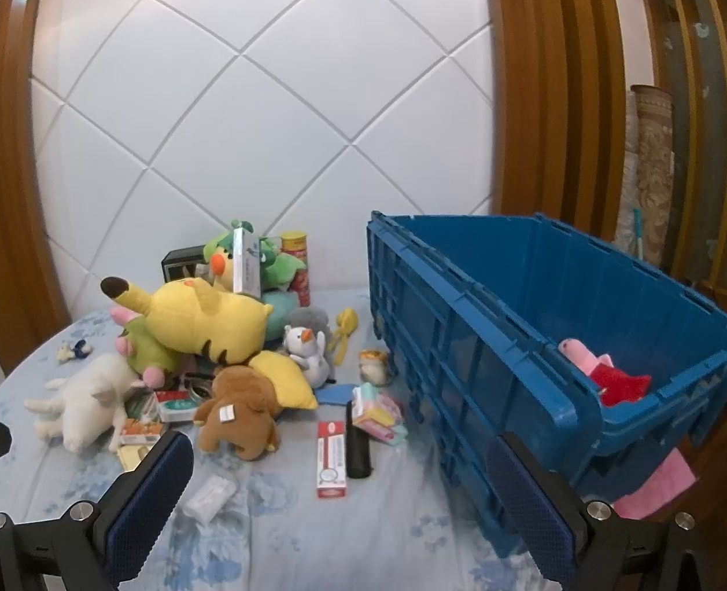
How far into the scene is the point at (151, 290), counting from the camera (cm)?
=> Maybe 100 cm.
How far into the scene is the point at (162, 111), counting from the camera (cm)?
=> Maybe 79 cm.
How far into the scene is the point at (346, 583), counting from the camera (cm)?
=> Maybe 31 cm.
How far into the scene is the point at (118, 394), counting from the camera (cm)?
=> Maybe 51 cm.
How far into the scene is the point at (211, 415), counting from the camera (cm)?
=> Maybe 43 cm.
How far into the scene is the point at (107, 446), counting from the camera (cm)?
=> Maybe 47 cm.
